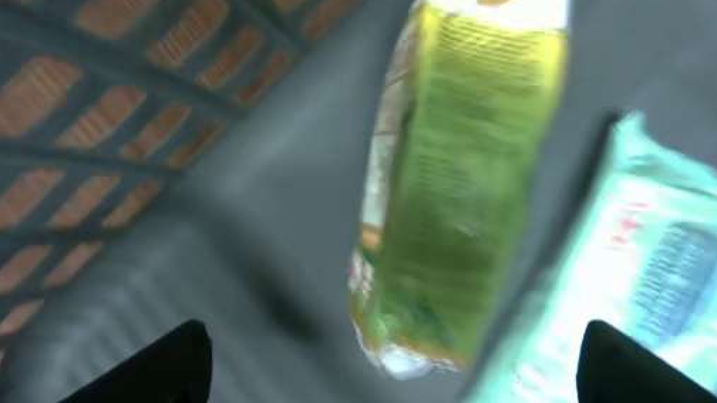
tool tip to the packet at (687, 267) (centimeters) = 12.6
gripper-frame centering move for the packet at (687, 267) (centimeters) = right: 10.6, down: 2.5
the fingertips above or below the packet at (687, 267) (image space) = below
